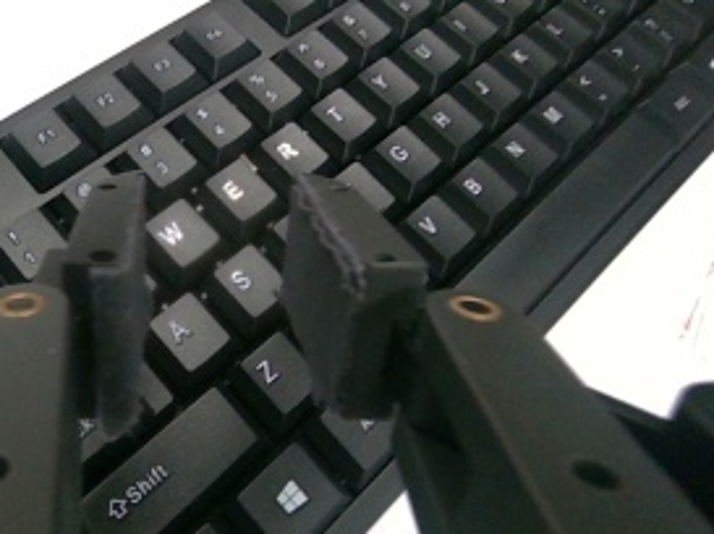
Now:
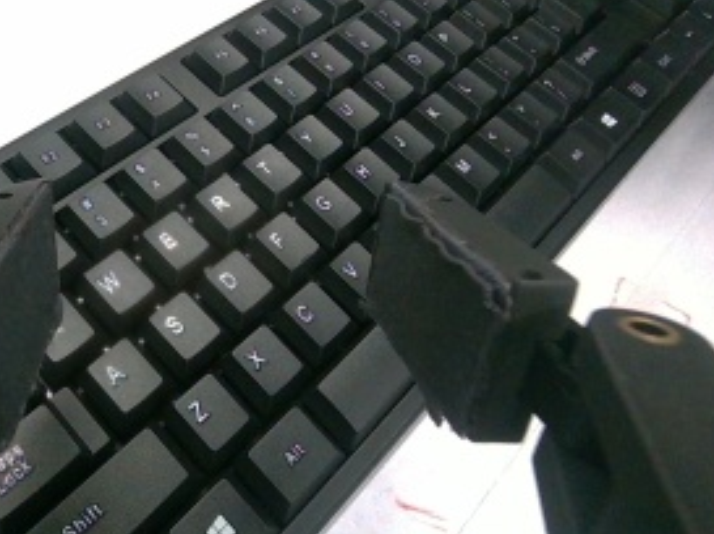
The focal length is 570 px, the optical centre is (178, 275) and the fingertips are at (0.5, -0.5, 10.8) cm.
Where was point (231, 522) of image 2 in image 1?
[303, 488]
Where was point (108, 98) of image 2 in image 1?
[166, 38]
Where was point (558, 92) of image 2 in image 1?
[661, 34]
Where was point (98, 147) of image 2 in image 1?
[156, 91]
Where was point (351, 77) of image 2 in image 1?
[428, 17]
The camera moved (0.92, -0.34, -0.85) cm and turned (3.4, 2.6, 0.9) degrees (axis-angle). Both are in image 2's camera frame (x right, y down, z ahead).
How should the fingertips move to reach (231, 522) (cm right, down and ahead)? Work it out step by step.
Same point in image 1: (303, 488)
Lens distortion: small
Without the rotation = (303, 488) rotated by (-3.4, -2.6, -0.9) degrees = (282, 523)
Disparity in x = 282 - 231 = 51 px
Pixels from centre = 282 - 178 = 104 px
Depth = (focal length * move right - pixels from centre * move ahead) / disparity = (570 * 0.92 - 104 * (-0.85)) / 51 = (524.4 - (-88.4)) / 51 = 612.8 / 51 = 12.0 cm
Right of the camera = (x - centre x) * depth / focal length = (231 - 178) * 12.0 / 570 = 1.1 cm
Down from the camera = (y - centre y) * depth / focal length = (522 - 275) * 12.0 / 570 = 5.2 cm
Offset = (right, down, depth) - fingertips = (1.1, 5.2, 12.0) - (0.5, -0.5, 10.8) = (0.6, 5.7, 1.2) cm
Is that point where the fingertips would close? no
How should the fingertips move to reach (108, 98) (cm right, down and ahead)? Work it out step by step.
Same point in image 1: (166, 38)
Lens distortion: small
Without the rotation = (166, 38) rotated by (-3.4, -2.6, -0.9) degrees = (137, 77)
Disparity in x = 137 - 108 = 29 px
Pixels from centre = 137 - 178 = -41 px
Depth = (focal length * move right - pixels from centre * move ahead) / disparity = (570 * 0.92 - (-41) * (-0.85)) / 29 = (524.4 - 34.85) / 29 = 489.55 / 29 = 16.9 cm
Right of the camera = (x - centre x) * depth / focal length = (108 - 178) * 16.9 / 570 = -2.1 cm
Down from the camera = (y - centre y) * depth / focal length = (98 - 275) * 16.9 / 570 = -5.2 cm
Offset = (right, down, depth) - fingertips = (-2.1, -5.2, 16.9) - (0.5, -0.5, 10.8) = (-2.6, -4.7, 6.1) cm
Is that point where the fingertips would close? no
